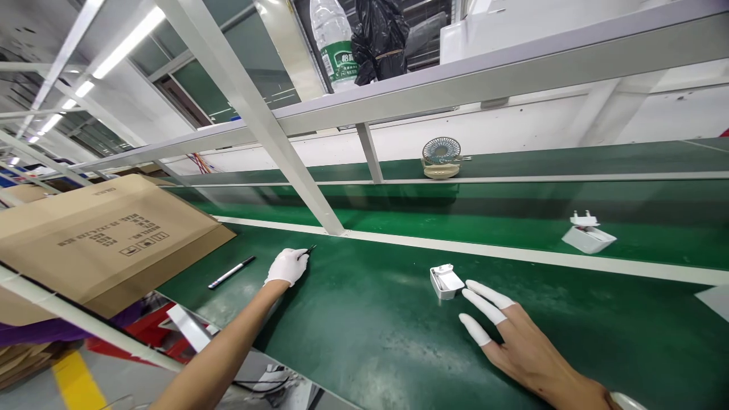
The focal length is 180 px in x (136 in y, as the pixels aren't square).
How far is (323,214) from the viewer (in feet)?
1.67

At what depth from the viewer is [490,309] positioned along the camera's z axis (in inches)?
9.87

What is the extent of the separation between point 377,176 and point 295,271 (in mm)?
637

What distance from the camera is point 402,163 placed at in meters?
1.14

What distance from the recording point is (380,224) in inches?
24.02

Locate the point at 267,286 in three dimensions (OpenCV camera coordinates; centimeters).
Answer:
(-22.4, 23.5, 39.8)

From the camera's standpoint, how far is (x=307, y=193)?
1.489ft

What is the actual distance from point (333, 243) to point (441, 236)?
328 mm

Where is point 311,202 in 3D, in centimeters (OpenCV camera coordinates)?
(-15.1, -1.4, 47.7)

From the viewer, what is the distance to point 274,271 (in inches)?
17.44

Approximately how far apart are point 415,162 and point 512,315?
3.322 feet

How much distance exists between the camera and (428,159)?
0.82 metres

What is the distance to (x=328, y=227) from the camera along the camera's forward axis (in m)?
0.55

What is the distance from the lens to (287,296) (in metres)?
0.43

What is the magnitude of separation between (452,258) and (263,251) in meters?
0.59

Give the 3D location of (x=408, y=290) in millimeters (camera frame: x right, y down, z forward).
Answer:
(86, 236, 376)
